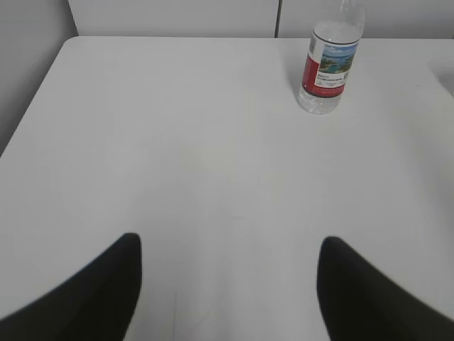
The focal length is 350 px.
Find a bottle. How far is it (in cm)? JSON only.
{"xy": [336, 35], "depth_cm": 46.6}
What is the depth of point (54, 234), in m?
0.398
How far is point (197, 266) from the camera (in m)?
0.374
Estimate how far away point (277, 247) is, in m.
0.392
